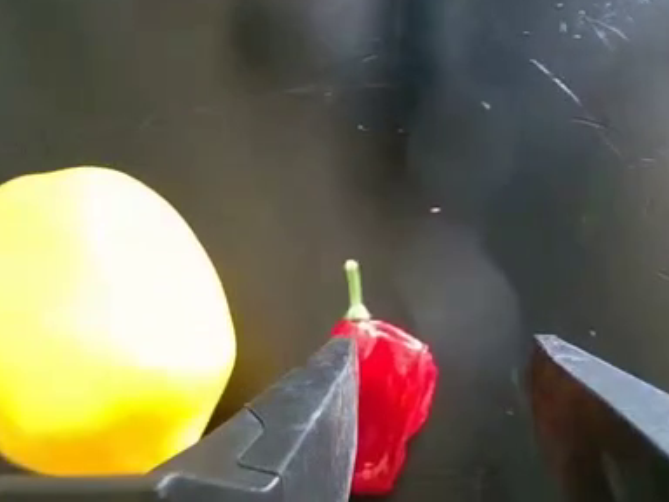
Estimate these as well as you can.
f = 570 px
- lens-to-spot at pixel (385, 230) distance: 15.5 cm.
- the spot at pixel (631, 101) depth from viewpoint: 17.1 cm.
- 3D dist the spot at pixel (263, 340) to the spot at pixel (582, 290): 8.4 cm.
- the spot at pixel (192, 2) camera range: 20.1 cm.
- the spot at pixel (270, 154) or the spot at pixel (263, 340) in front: The spot at pixel (263, 340).
